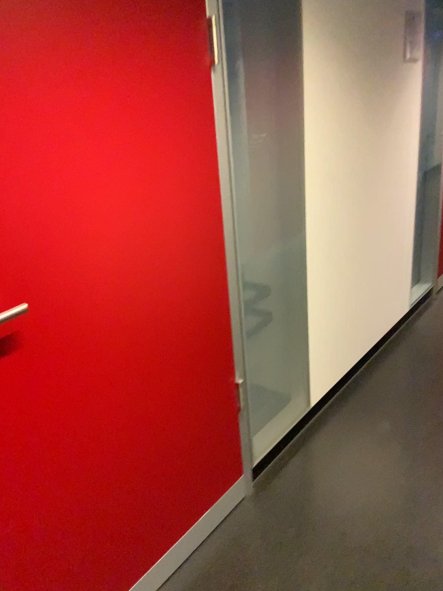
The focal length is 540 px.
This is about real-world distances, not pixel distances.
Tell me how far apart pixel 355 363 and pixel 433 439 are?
0.63 metres

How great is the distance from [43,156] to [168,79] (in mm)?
448

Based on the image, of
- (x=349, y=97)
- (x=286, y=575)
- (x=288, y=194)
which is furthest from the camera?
(x=349, y=97)

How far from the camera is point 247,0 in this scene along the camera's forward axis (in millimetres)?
1882

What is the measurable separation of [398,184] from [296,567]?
1.96 m

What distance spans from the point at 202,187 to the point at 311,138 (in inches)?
26.8

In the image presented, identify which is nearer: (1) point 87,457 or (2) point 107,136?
(2) point 107,136

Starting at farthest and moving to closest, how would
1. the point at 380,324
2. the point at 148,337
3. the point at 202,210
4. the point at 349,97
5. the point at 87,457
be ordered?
the point at 380,324 → the point at 349,97 → the point at 202,210 → the point at 148,337 → the point at 87,457

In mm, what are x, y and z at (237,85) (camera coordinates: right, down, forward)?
(50, -655, 1678)

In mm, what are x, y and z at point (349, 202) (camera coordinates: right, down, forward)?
(581, -421, 2450)

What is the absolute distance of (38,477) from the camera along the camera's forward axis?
4.19 feet

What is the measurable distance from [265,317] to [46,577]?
3.63 ft

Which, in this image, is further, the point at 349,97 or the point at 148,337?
the point at 349,97

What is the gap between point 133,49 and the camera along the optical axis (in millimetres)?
1294

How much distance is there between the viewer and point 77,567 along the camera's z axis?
1.42 meters

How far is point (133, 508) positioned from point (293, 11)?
70.1 inches

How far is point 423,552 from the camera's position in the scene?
5.80 ft

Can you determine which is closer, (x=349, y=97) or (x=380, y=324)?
(x=349, y=97)

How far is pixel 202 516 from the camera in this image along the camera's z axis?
73.9 inches

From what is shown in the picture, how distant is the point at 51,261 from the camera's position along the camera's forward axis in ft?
3.95

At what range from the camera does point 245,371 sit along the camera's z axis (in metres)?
1.96

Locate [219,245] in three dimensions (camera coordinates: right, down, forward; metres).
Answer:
(-0.01, -0.16, 1.72)

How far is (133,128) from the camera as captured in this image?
1332mm
